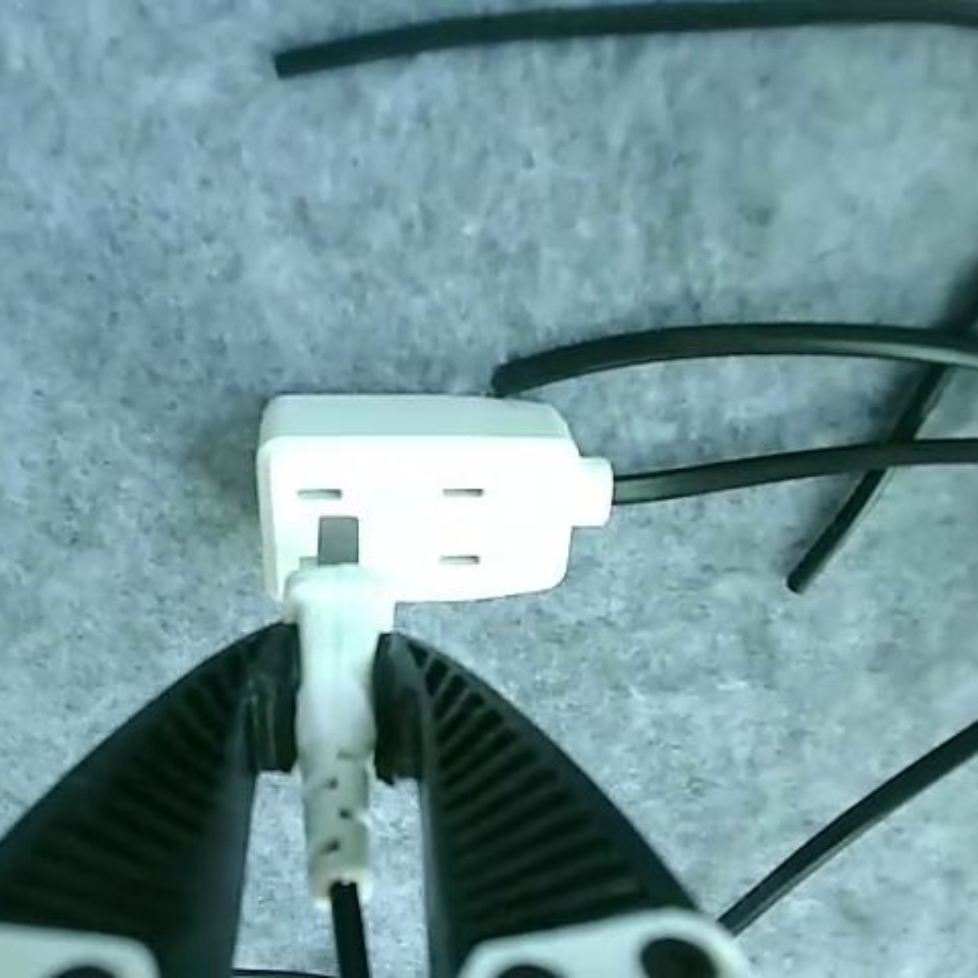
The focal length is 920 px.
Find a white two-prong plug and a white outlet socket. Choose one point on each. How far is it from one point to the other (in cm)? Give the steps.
White two-prong plug: pixel (335, 683), depth: about 12.3 cm
White outlet socket: pixel (424, 500), depth: about 14.1 cm
Gap in the image plane: about 2.7 cm
Depth gap = 14.1 - 12.3 = 1.8 cm
Total distance = sqrt(gap in the image plane^2 + depth gap^2) = sqrt(2.7^2 + 1.8^2) = 3.2 cm
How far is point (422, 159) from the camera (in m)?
0.14
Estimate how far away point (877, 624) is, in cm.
17.2
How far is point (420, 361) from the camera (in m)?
0.15
